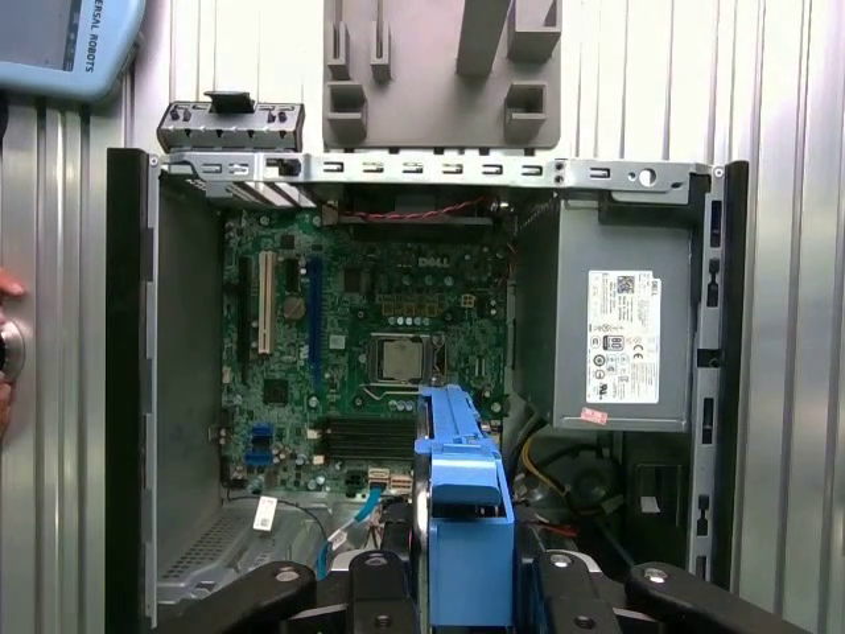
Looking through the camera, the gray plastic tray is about 453 mm away.
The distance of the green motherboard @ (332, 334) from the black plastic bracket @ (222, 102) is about 197 mm.
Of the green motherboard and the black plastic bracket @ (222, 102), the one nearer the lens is the black plastic bracket.
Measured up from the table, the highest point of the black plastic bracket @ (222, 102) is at 139 mm.
